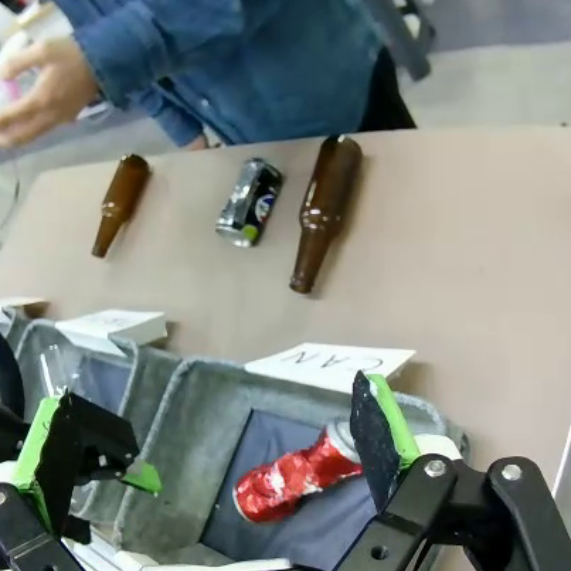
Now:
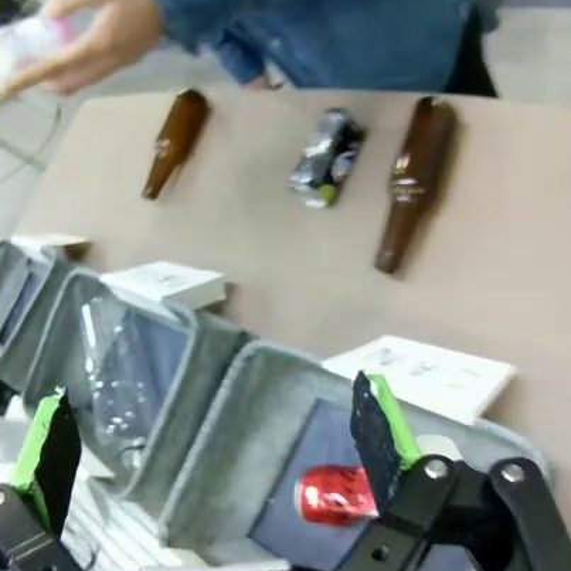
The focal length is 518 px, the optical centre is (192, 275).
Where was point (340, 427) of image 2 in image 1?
[274, 433]
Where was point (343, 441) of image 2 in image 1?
[277, 446]
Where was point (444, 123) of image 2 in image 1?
[349, 158]
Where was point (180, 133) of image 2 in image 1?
[124, 195]
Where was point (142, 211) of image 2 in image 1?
[92, 269]
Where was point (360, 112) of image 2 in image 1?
[279, 159]
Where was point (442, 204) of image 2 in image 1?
[351, 230]
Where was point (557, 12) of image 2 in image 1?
[484, 51]
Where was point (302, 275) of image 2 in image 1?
[233, 306]
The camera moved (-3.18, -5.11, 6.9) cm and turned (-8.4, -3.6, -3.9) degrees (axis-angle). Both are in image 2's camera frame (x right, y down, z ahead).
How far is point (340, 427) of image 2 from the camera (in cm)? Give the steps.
Match in image 1: (274, 433)
Lens distortion: too large to triangulate
Estimated depth ≈ 47.0 cm
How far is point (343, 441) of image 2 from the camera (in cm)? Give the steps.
Match in image 1: (277, 446)
Lens distortion: too large to triangulate
Estimated depth ≈ 46.2 cm
